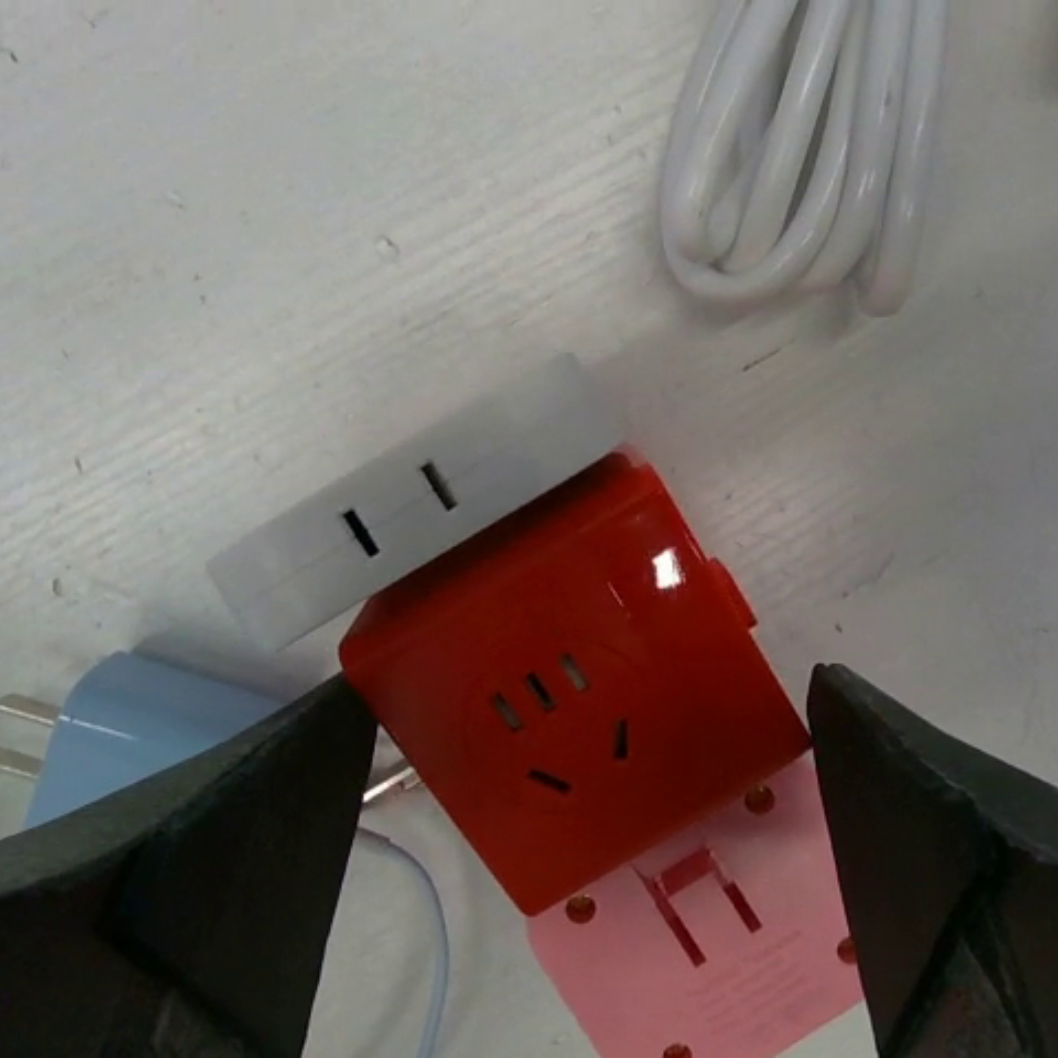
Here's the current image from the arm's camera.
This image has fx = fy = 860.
If the light blue plug were slid straight toward the white adapter, would it move left or right across the image?
A. right
B. left
Answer: A
Which side of the frame, right or left, would you cut away to lose the pink block at (x=695, y=948) while keeping the light blue plug?
A. left
B. right
Answer: B
If this photo were flipped top to bottom, which half would the pink block at (x=695, y=948) appear in, right or left?
A. left
B. right
Answer: B
Using screen coordinates where y increases downward, is the dy needed to move a cursor from the red socket cube at (x=563, y=706) to the pink block at (x=695, y=948) positive or negative?
A. negative
B. positive
Answer: B
